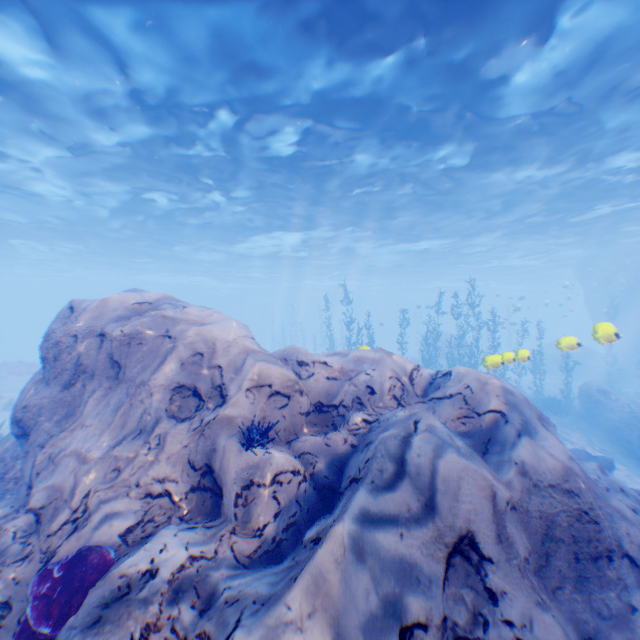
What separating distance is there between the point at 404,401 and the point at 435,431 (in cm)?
214

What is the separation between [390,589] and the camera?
2.74 m

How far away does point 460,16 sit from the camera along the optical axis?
8.05 meters

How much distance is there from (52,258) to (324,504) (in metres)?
48.4

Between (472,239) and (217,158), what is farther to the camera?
(472,239)

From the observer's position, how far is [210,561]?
3543 millimetres

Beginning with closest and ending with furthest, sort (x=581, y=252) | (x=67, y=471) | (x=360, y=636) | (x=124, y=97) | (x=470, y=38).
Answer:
(x=360, y=636) < (x=67, y=471) < (x=470, y=38) < (x=124, y=97) < (x=581, y=252)

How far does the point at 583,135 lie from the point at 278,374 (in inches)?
626

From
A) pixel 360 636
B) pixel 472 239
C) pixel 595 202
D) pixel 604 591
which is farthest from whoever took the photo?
pixel 472 239

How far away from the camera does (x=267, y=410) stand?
5496 mm

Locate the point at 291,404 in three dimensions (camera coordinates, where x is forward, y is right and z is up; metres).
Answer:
(5.65, -0.50, -1.49)

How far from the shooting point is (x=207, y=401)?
18.2 ft

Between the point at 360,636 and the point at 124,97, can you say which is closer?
the point at 360,636

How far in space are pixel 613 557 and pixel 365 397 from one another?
12.3 feet

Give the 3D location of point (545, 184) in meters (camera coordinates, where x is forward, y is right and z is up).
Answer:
(17.33, 12.21, 7.34)

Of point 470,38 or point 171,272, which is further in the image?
point 171,272

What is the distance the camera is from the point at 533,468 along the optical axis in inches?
163

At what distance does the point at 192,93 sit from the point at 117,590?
13117 millimetres

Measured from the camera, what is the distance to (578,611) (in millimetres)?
3828

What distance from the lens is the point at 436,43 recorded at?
883cm

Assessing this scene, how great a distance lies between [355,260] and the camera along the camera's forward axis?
3784 cm

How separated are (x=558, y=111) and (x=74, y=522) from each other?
682 inches

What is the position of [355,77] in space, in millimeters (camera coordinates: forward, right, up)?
(10070, 1117, 7631)
